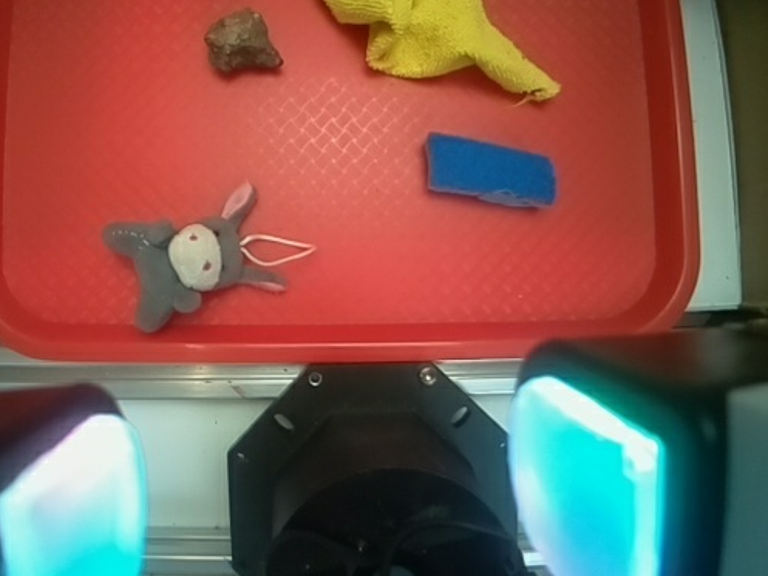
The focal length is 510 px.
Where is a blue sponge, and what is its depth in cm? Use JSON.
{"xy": [502, 175], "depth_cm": 27.2}
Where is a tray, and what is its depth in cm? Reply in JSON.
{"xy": [101, 116], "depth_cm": 29.1}
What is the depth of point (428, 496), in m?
0.191
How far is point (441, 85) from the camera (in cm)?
29.4
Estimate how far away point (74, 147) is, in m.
0.290
